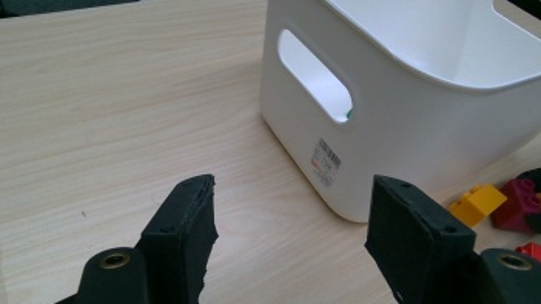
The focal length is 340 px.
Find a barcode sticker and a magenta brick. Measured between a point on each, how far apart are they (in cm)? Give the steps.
Barcode sticker: pixel (325, 161), depth ≈ 24.2 cm
Magenta brick: pixel (520, 206), depth ≈ 26.6 cm
Offset across the image ≈ 16.4 cm
Depth offset = 26.6 - 24.2 = 2.4 cm
Distance = √(offset across the image² + depth offset²) = √(16.4² + 2.4²) = 16.6 cm
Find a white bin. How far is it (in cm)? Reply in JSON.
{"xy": [452, 85], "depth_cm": 14.8}
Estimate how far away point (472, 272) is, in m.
0.069
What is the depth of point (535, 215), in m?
0.259
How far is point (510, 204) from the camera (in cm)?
27.5
